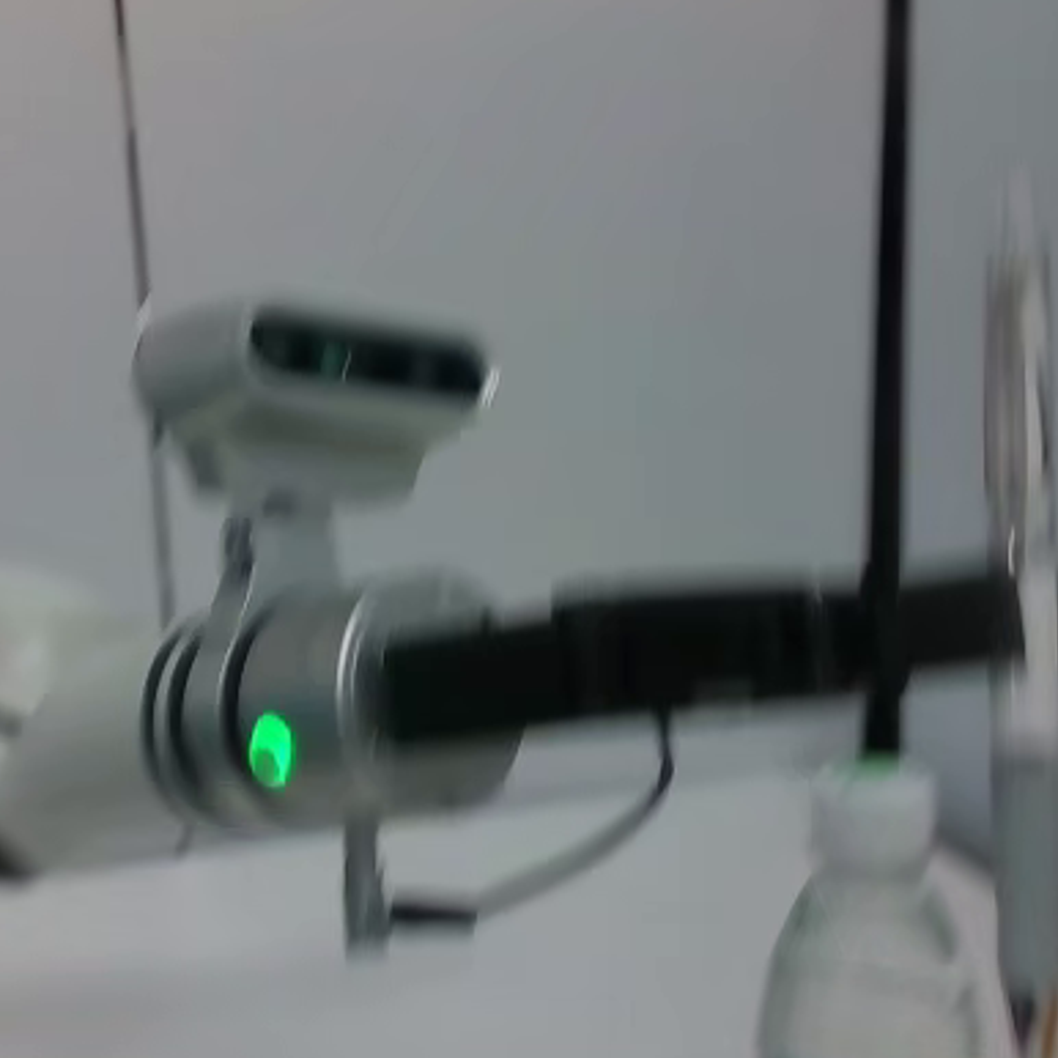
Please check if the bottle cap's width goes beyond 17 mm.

yes

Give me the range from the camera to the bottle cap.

In this image, the depth of the bottle cap is roughly 428 mm.

